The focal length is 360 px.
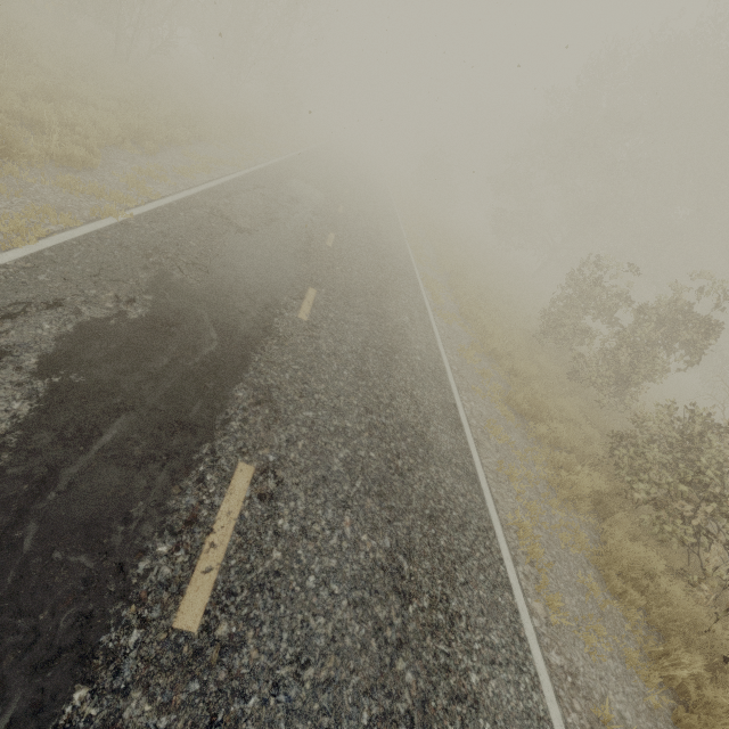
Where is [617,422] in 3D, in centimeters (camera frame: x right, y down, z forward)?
(858, 195, 1234)

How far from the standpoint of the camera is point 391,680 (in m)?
2.98

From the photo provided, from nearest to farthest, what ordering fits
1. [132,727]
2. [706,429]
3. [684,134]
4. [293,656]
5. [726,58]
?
1. [132,727]
2. [293,656]
3. [706,429]
4. [726,58]
5. [684,134]

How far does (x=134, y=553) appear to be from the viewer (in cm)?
276

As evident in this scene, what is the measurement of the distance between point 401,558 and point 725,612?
5201 mm

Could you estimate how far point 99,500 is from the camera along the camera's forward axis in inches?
115

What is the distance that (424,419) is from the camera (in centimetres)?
632

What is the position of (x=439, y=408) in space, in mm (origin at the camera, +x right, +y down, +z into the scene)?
(1418, 833, 6926)

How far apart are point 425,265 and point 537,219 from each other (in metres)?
25.6

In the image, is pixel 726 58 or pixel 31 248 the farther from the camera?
pixel 726 58

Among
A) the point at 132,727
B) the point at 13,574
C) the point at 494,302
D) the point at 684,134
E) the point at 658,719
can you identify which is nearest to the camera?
the point at 132,727

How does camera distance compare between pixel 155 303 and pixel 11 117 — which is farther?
pixel 11 117

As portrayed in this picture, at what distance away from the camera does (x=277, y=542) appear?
3.35 m

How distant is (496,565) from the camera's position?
463cm

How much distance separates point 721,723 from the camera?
14.1 feet

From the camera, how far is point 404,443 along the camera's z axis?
550 cm

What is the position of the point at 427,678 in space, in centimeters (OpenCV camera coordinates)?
(55, 271, 315)

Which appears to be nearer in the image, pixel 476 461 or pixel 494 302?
pixel 476 461

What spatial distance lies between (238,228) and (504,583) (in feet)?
28.3

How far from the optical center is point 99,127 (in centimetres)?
910

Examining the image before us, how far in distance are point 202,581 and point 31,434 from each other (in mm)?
1894
